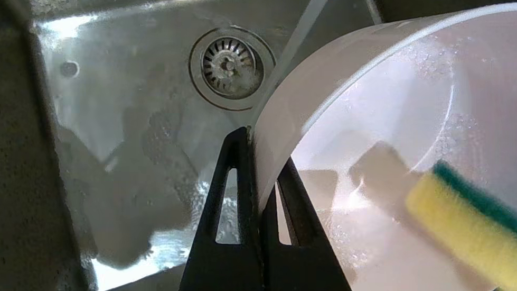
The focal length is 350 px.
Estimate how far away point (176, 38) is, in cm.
43.8
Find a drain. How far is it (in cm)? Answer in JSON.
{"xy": [229, 59], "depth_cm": 44.6}
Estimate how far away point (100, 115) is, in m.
0.408
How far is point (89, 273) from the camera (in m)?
0.373
